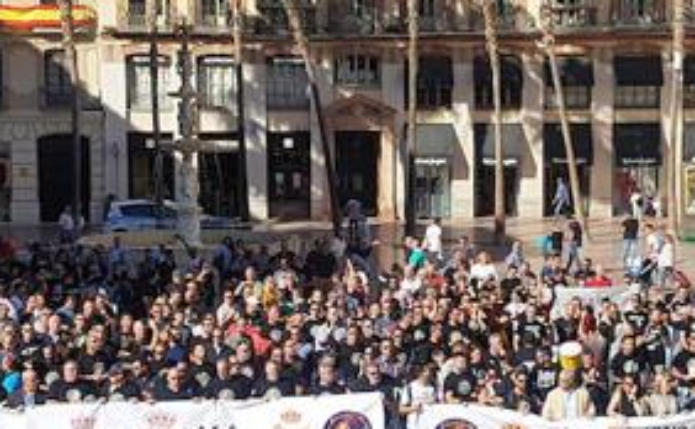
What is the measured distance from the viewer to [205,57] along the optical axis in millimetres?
50882

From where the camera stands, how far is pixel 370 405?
17.1 m

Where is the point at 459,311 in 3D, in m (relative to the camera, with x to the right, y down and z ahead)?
(1.67, 1.45, 21.92)

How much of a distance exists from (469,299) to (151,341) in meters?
5.48

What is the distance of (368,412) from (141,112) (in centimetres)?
3540

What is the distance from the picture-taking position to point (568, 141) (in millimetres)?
43821

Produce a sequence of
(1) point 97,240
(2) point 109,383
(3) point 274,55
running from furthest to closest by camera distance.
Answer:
(3) point 274,55 > (1) point 97,240 > (2) point 109,383

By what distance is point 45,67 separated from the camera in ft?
167

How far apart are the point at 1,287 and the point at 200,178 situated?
2524 cm

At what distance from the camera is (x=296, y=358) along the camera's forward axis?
18592mm

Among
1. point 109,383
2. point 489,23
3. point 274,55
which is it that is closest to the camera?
point 109,383

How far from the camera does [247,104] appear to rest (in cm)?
5114

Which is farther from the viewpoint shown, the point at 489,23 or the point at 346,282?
the point at 489,23

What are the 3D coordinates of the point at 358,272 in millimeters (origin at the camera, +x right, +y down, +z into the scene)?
(213, 1119, 28426)

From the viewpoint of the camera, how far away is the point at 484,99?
171 feet

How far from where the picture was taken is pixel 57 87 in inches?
2008

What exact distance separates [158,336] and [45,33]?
32192 millimetres

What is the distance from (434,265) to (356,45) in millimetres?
19512

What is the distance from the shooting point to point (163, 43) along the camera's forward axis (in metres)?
50.5

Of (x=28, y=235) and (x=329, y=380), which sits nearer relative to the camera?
(x=329, y=380)

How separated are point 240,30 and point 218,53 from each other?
17.3 ft

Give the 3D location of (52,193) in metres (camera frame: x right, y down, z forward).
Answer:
(-10.38, -0.74, 51.58)

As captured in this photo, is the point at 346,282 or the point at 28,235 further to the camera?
the point at 28,235
